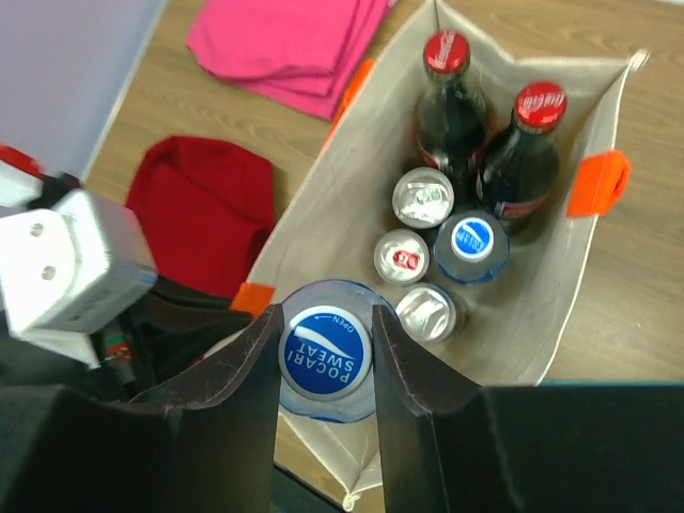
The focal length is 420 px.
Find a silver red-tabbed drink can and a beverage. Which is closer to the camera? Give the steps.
Silver red-tabbed drink can: pixel (402, 253), depth ≈ 39.4 cm
Beverage: pixel (471, 250), depth ≈ 30.6 cm
Compare the depths: 30.6 < 39.4
Closer: beverage
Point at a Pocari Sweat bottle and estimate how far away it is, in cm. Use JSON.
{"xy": [326, 347], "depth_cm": 13.0}
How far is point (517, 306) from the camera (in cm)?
36.7
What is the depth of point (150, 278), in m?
0.170
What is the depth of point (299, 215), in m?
0.307
